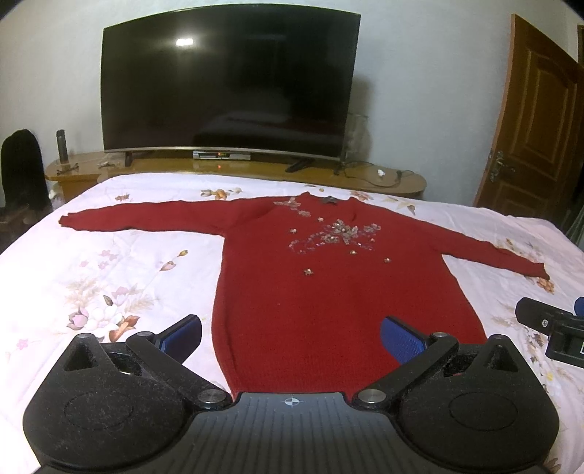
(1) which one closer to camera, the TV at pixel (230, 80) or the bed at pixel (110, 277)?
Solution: Looks like the bed.
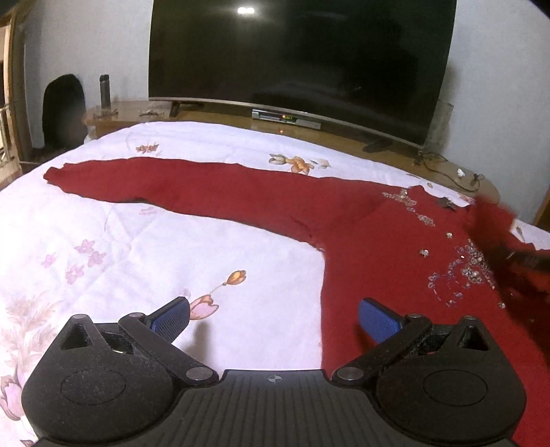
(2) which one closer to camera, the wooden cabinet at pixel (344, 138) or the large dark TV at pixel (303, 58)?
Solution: Looks like the large dark TV.
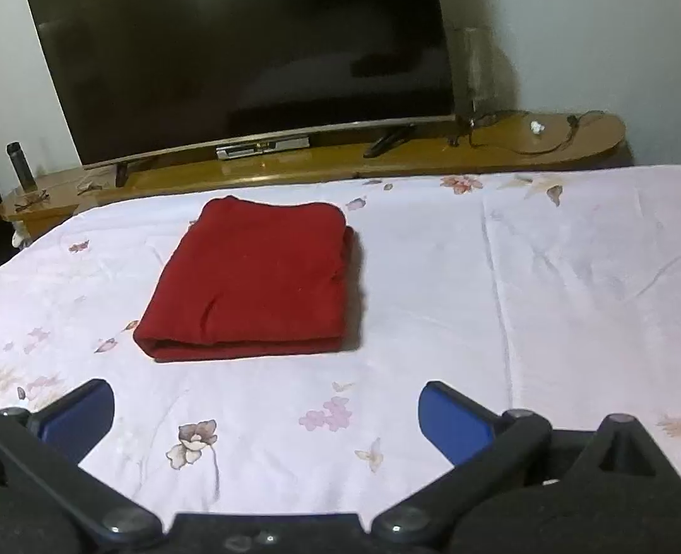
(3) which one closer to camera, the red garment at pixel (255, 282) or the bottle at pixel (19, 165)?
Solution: Looks like the red garment.
